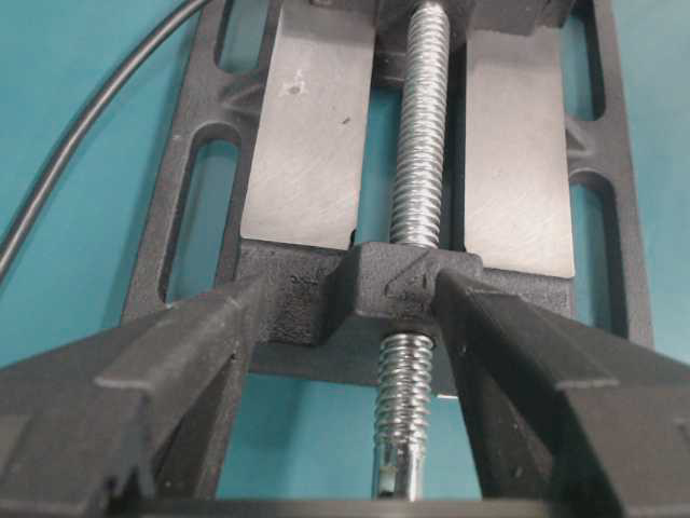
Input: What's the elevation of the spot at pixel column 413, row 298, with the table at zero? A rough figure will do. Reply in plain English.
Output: Its height is 6 centimetres.
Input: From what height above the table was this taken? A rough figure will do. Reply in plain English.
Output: The camera is at 21 centimetres.
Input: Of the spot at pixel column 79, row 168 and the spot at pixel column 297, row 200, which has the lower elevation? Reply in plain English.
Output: It's the spot at pixel column 79, row 168.
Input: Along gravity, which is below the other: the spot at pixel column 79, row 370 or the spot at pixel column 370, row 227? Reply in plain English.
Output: It's the spot at pixel column 370, row 227.
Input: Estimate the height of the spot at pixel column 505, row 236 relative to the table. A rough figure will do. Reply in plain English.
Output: Its height is 3 centimetres.
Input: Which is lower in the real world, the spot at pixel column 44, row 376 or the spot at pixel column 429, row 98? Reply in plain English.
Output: It's the spot at pixel column 429, row 98.
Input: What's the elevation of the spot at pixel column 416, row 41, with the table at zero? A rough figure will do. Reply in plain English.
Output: It's 4 centimetres up.
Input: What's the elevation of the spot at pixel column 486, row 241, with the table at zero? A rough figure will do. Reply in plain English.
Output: It's 3 centimetres up.
